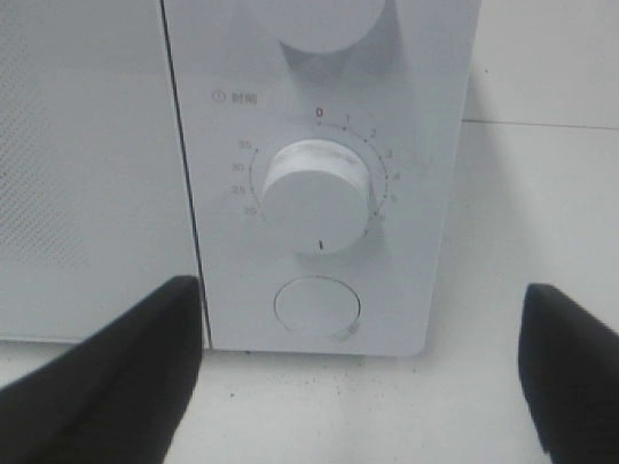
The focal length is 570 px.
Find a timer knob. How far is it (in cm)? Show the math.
Location: (316, 196)
Edge pixels: (315, 140), (315, 253)
Span in pixels = 253 - 140 = 113 px
Physical span ~ 4.0 cm
Depth = focal length * physical span / span in pixels = 570 * 4.0 / 113 = 20.2 cm
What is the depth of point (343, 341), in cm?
24.9
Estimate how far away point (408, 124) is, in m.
0.189
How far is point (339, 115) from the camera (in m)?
0.187
